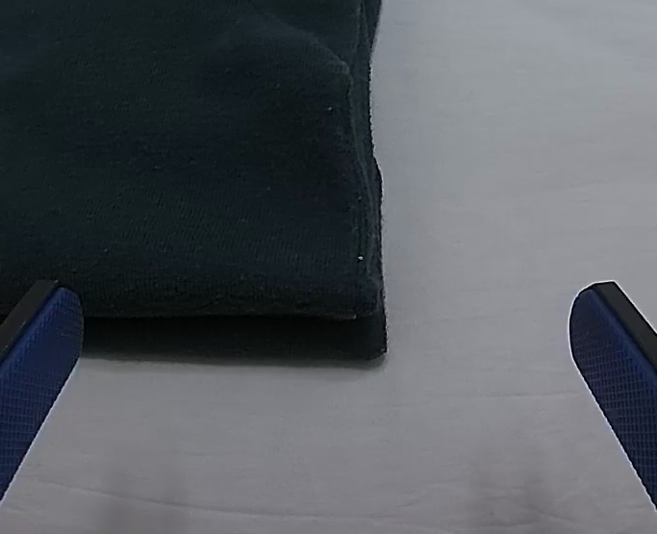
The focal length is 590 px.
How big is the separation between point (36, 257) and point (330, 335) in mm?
89

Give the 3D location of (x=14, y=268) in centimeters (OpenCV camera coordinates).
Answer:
(-9.2, 0.5, 15.9)

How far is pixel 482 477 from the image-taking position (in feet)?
0.50

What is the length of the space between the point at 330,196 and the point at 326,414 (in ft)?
0.20

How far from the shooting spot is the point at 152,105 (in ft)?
0.59

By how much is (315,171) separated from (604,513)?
0.13 meters

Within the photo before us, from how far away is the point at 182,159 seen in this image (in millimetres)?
173

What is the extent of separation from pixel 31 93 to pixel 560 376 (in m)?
0.19

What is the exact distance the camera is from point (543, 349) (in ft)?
0.56

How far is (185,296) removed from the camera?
16.0 cm

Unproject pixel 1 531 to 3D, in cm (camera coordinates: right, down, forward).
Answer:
(-9.1, 8.2, 14.1)

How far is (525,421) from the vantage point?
0.523 feet

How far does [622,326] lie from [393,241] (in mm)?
97

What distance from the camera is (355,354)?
0.17 metres

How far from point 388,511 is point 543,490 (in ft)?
0.14

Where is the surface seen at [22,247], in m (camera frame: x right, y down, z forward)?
(-0.090, -0.002, 0.161)

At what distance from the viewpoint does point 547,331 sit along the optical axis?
0.565 feet

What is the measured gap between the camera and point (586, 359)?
0.11 meters
